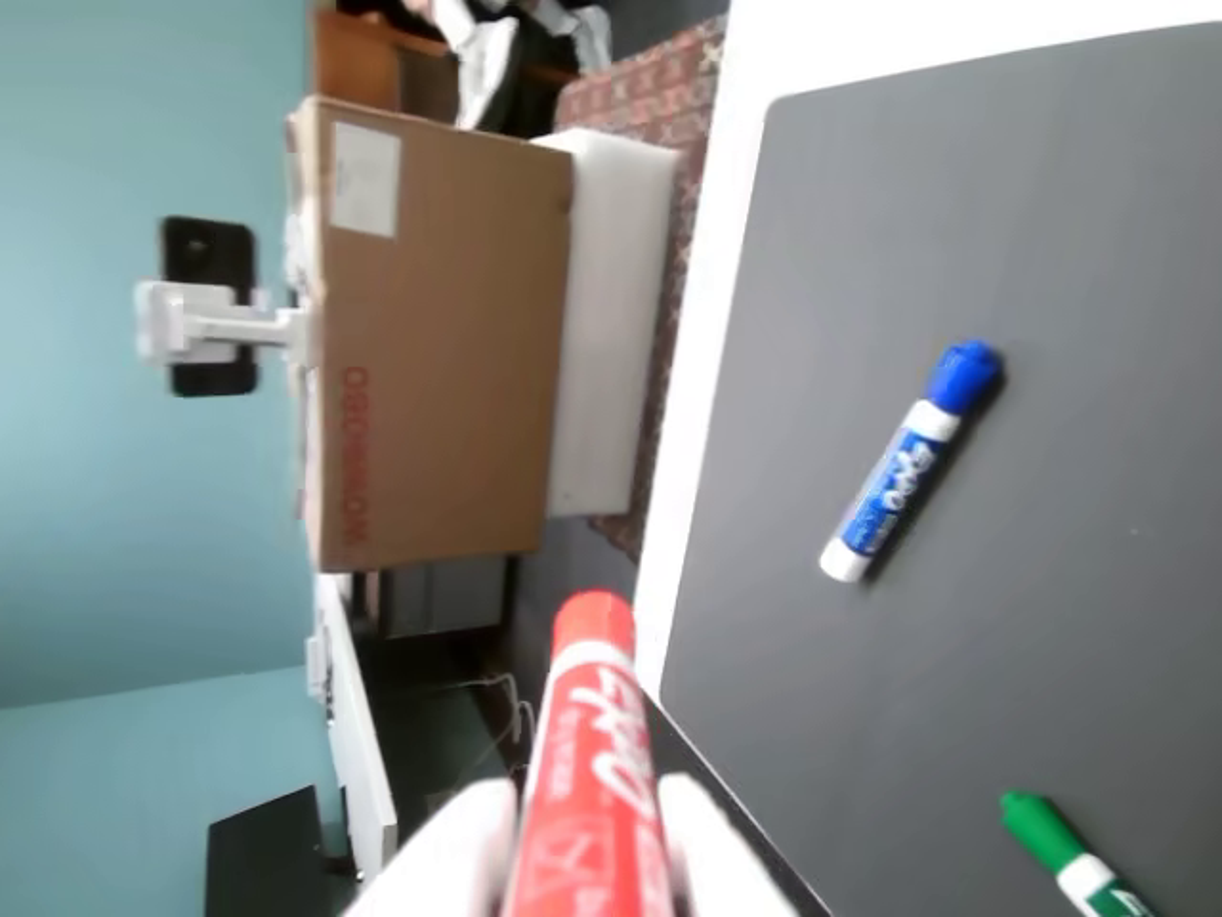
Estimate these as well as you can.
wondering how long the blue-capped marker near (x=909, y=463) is 12.5 centimetres
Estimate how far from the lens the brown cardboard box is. 63.8 centimetres
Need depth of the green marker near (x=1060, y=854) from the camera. 23.2 centimetres
